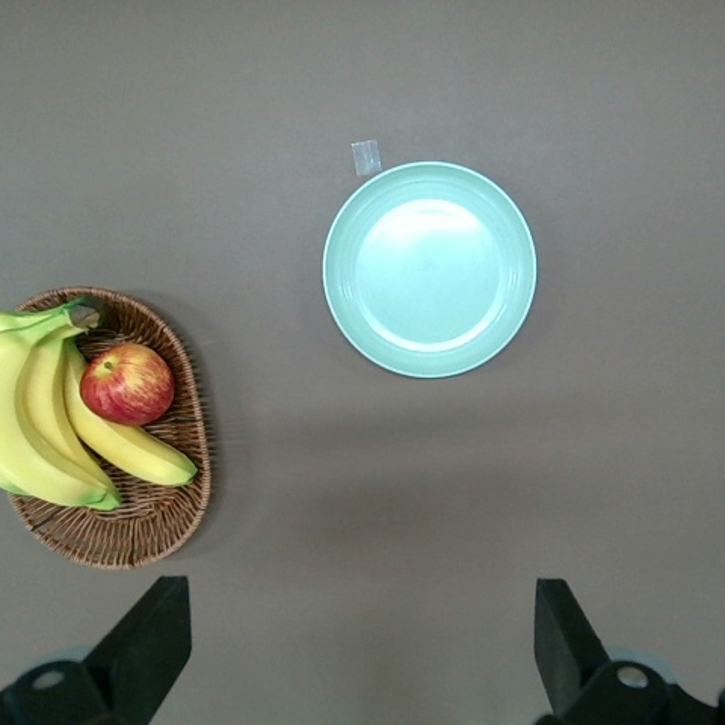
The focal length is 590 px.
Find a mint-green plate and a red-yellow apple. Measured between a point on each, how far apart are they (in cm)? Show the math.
Mint-green plate: pixel (429, 256), depth ≈ 56.1 cm
Red-yellow apple: pixel (127, 384), depth ≈ 52.4 cm
Difference in the image plane ≈ 29.9 cm
Depth difference = 56.1 − 52.4 = 3.7 cm
Distance = √(difference in the image plane² + depth difference²) = √(29.9² + 3.7²) = 30.1 cm
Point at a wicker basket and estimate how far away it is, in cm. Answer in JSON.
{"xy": [157, 517], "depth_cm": 59.8}
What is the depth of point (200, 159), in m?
0.553
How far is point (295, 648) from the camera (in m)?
0.626
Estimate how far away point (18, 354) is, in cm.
47.9
